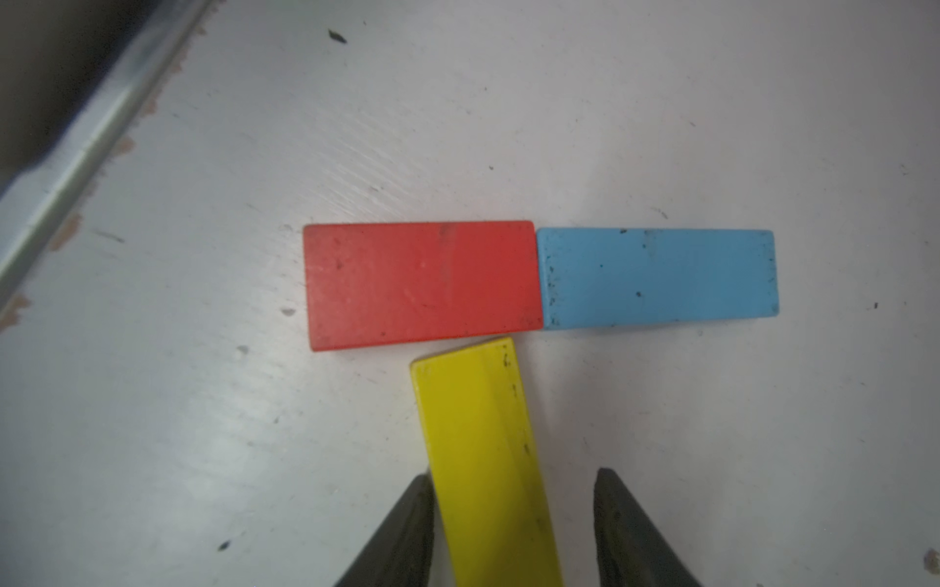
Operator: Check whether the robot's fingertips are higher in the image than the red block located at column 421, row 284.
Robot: no
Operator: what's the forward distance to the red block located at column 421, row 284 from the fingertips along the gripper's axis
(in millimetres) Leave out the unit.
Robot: 17
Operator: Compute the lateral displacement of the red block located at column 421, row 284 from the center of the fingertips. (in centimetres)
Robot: 2.2 left
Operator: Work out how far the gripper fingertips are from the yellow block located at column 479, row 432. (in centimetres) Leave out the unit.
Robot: 2.1
